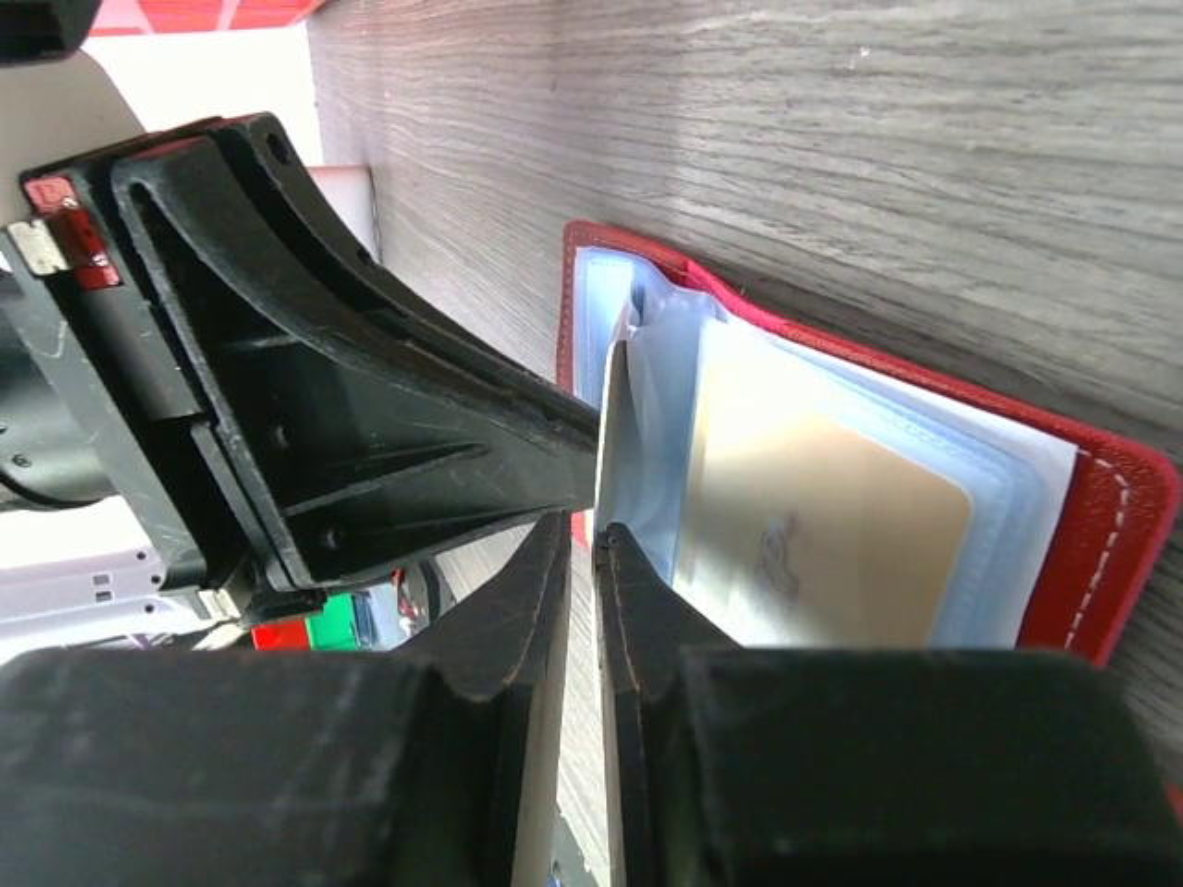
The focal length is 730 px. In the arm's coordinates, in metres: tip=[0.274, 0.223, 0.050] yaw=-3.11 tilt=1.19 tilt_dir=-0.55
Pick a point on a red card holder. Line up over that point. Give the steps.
Red card holder: pixel (1122, 494)
Spot straight below the gripper: (710, 503)
Gap right in the picture ≈ 0.079 m
Gap up in the picture ≈ 0.033 m
Picture right, in the arm's axes = (cos(yaw), sin(yaw)) = (cos(-3.11), sin(-3.11)) = (-1.000, -0.032)
Picture up, in the arm's axes = (-sin(yaw), cos(yaw)) = (0.032, -1.000)
Move = gap right × picture right + gap up × picture up = 0.079 × (-1.000, -0.032) + 0.033 × (0.032, -1.000) = (-0.078, -0.036) m
Target = tip + move = (0.274, 0.223) + (-0.078, -0.036) = (0.196, 0.187) m
Distance to move = √((-0.078)² + (-0.036)²) = 0.086 m
Already lined up (within 0.02 m)? 0.086 ≥ 0.02, so no
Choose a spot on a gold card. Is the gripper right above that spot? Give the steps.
Gold card: pixel (823, 540)
Spot straight below the gripper: (710, 503)
Gap right in the picture ≈ 0.034 m
Gap up in the picture ≈ 0.006 m (as if seen from straight overhead; perspective puts the point's pixel below the landing spot)
Picture right, in the arm's axes = (cos(yaw), sin(yaw)) = (cos(-3.11), sin(-3.11)) = (-1.000, -0.032)
Picture up, in the arm's axes = (-sin(yaw), cos(yaw)) = (0.032, -1.000)
Move = gap right × picture right + gap up × picture up = 0.034 × (-1.000, -0.032) + 0.006 × (0.032, -1.000) = (-0.034, -0.007) m
Target = tip + move = (0.274, 0.223) + (-0.034, -0.007) = (0.240, 0.216) m
Distance to move = √((-0.034)² + (-0.007)²) = 0.035 m
Lined up (within 0.02 m)? 0.035 ≥ 0.02, so no
